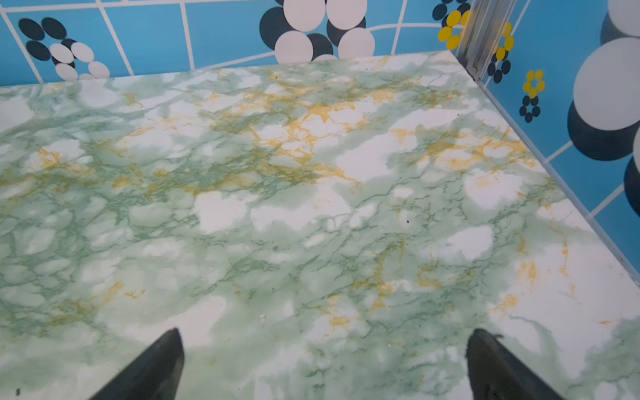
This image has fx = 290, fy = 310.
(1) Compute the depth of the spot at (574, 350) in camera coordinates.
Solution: 189 millimetres
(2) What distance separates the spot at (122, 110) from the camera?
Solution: 333 millimetres
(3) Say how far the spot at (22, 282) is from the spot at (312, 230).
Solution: 213 millimetres
